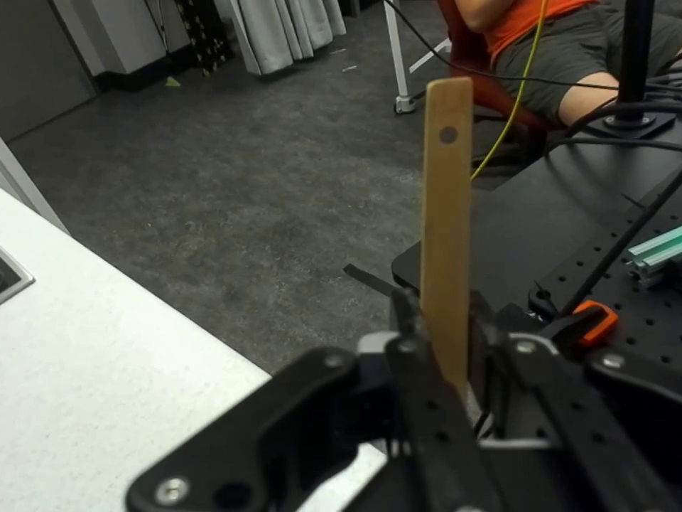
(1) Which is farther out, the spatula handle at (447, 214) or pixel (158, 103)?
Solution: Pixel (158, 103)
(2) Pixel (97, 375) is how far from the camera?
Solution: 47.5 cm
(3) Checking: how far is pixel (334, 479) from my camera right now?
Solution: 34.4 cm
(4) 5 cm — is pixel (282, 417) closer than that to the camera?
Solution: No
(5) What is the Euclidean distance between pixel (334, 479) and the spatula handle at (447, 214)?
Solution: 25.6 cm
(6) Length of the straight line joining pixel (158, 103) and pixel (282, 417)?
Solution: 438.3 cm
